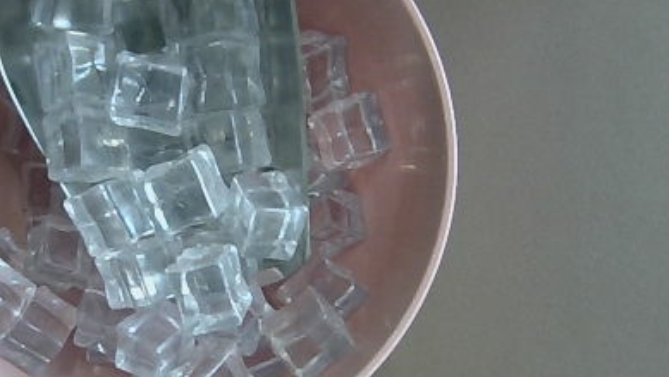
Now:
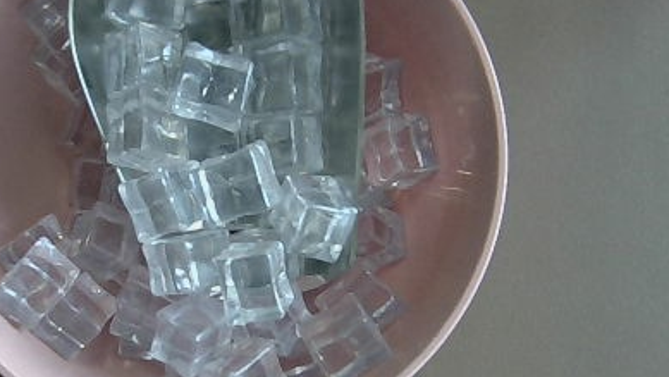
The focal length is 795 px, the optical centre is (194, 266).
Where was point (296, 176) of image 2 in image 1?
[244, 175]
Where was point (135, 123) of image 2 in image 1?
[73, 136]
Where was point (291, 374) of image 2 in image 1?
[258, 370]
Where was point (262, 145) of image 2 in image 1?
[205, 150]
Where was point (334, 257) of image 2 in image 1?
[290, 253]
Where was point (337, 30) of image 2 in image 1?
[271, 17]
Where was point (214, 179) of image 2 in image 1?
[160, 188]
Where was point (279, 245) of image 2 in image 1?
[232, 248]
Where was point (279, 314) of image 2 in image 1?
[237, 318]
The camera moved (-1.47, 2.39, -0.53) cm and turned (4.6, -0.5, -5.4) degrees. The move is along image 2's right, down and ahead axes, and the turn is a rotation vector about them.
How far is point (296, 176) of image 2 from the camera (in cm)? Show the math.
Match in image 1: (244, 175)
Lens distortion: small
Corrected for the turn = (244, 175) rotated by (-4.6, 0.5, 5.4) degrees = (256, 244)
Disparity in y = 244 - 176 = 68 px
Pixels from centre = 244 - 266 = -22 px
Depth = (focal length * move down - pixels from centre * move ahead) / disparity = (795 * 2.39 - (-22) * (-0.53)) / 68 = (1900.05 - 11.66) / 68 = 1888.39 / 68 = 27.8 cm
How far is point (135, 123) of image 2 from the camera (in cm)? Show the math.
Match in image 1: (73, 136)
Lens distortion: small
Corrected for the turn = (73, 136) rotated by (-4.6, 0.5, 5.4) degrees = (91, 191)
Disparity in y = 191 - 123 = 68 px
Pixels from centre = 191 - 266 = -75 px
Depth = (focal length * move down - pixels from centre * move ahead) / disparity = (795 * 2.39 - (-75) * (-0.53)) / 68 = (1900.05 - 39.75) / 68 = 1860.3 / 68 = 27.4 cm
